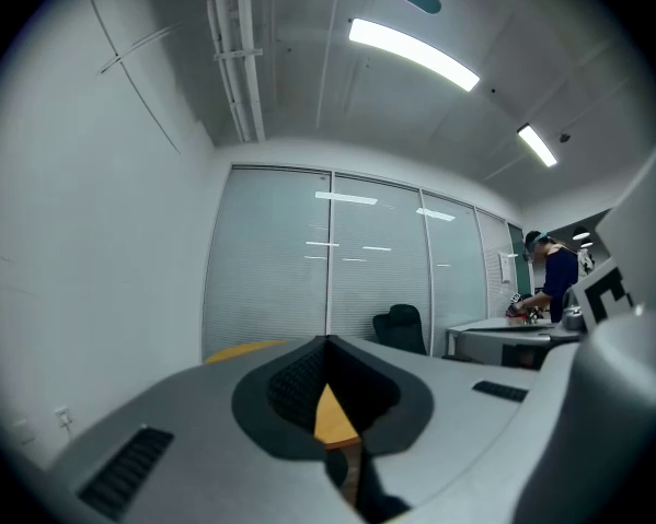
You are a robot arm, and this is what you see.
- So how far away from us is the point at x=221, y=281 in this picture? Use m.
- About 1.148 meters.
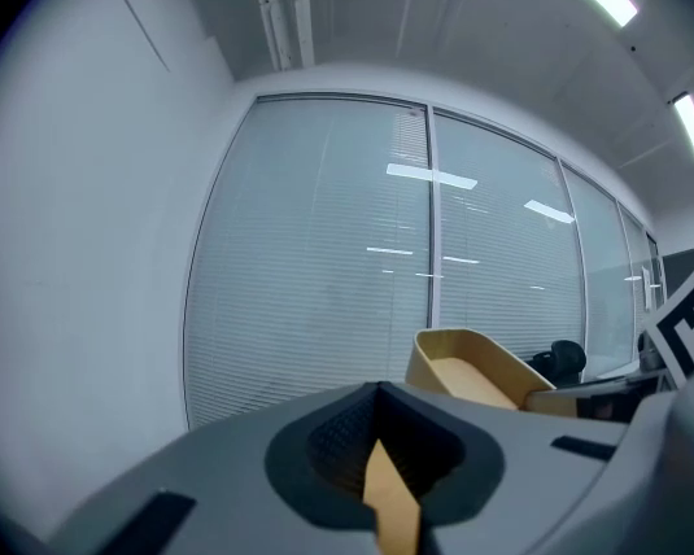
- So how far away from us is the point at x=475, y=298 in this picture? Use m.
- About 0.672 meters.
